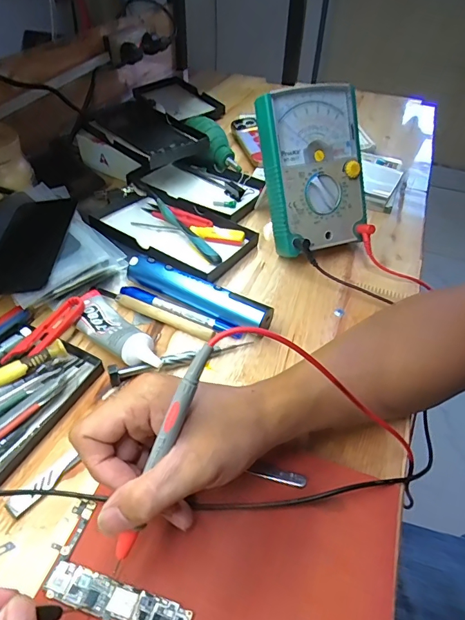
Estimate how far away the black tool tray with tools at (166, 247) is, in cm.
48.2
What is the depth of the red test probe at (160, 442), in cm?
23.3
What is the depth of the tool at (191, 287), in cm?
40.2
